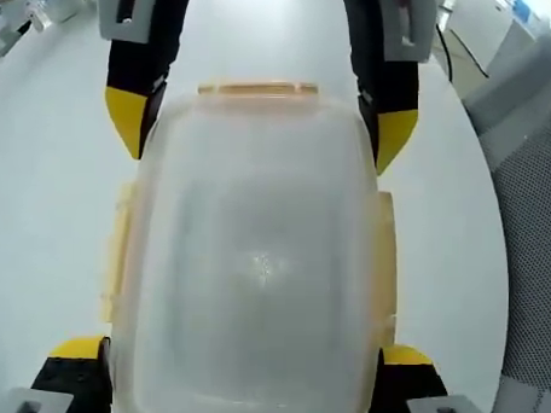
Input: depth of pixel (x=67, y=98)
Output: about 230 mm
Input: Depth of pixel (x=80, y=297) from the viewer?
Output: about 148 mm
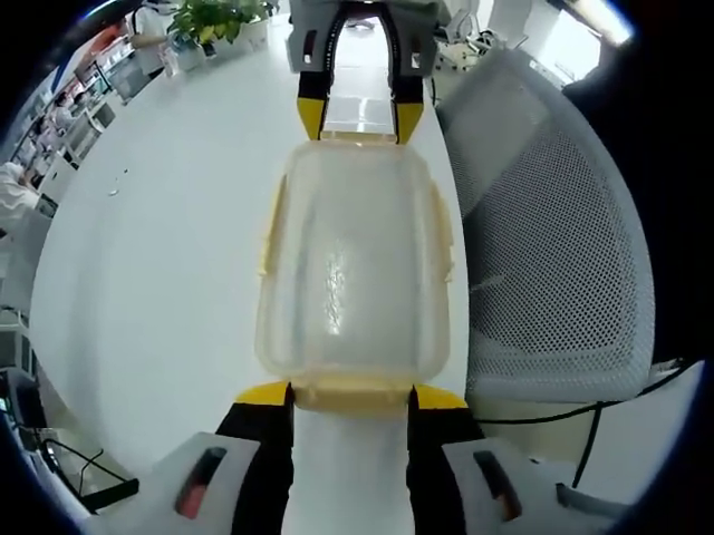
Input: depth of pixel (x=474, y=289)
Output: about 232 mm
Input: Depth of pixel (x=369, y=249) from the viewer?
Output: about 173 mm
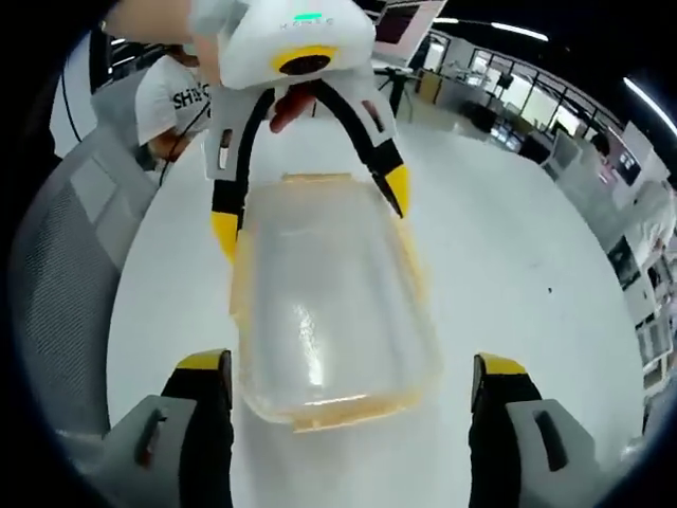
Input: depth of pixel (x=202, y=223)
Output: about 231 mm
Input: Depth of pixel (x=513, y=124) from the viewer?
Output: about 3063 mm
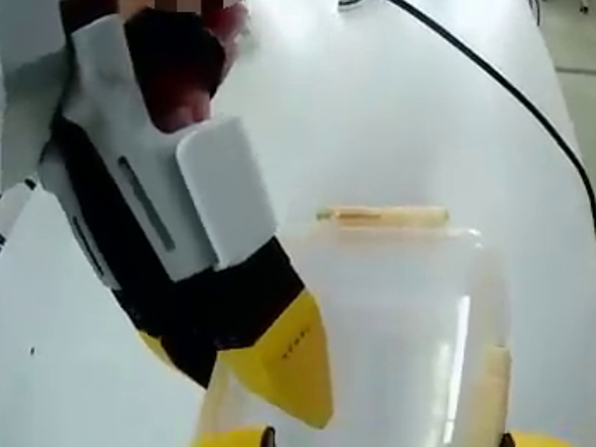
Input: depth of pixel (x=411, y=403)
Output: about 168 mm
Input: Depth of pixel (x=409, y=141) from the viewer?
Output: about 286 mm
